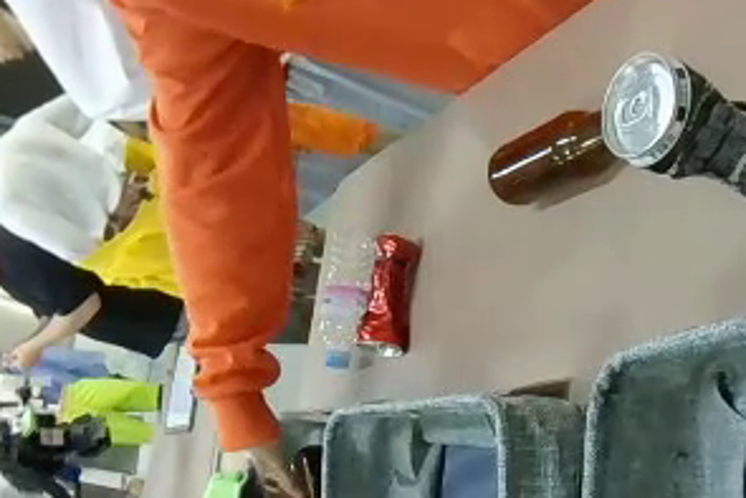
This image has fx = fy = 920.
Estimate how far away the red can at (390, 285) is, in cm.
98.5
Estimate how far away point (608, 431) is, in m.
0.485
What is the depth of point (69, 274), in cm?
254.5
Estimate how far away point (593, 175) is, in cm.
70.5
